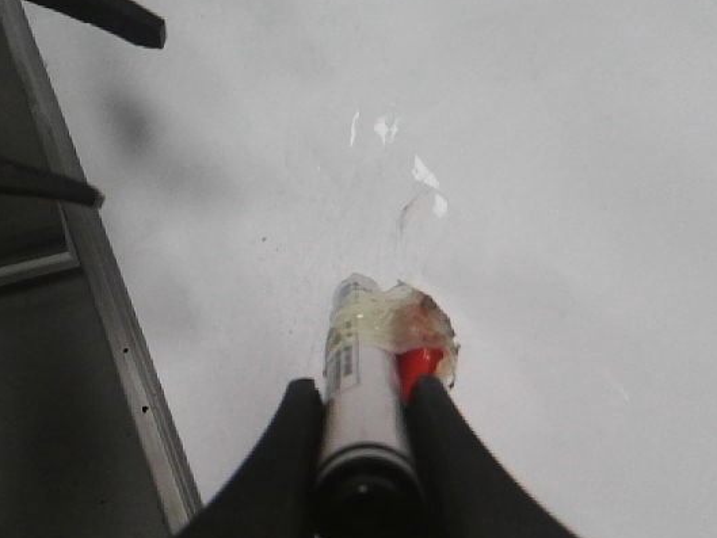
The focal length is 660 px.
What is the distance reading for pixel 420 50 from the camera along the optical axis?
288 millimetres

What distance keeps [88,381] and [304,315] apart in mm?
1094

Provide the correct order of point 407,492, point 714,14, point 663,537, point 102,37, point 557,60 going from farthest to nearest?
point 102,37 → point 557,60 → point 714,14 → point 663,537 → point 407,492

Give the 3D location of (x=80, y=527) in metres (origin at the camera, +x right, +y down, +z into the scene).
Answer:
(-0.452, 0.421, 1.111)

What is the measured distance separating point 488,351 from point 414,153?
0.09 m

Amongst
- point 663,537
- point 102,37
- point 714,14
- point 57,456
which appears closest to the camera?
point 663,537

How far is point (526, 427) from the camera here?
23.4 cm

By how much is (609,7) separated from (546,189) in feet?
0.24

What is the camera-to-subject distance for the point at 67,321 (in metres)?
1.32

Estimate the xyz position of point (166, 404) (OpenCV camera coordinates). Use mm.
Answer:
(-91, 64, 320)

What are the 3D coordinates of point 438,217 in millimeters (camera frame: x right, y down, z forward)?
(32, -21, 268)

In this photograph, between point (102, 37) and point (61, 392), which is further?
point (61, 392)

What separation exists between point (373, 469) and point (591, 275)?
0.17 meters

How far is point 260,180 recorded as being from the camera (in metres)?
0.32

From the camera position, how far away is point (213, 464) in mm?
300

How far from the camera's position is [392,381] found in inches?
4.50

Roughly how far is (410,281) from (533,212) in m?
0.06

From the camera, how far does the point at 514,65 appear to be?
0.863ft

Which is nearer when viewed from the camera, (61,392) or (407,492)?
(407,492)

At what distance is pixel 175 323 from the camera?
32.9 cm

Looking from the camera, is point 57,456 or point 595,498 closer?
point 595,498

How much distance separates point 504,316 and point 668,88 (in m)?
0.10

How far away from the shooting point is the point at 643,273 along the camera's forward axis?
0.733ft
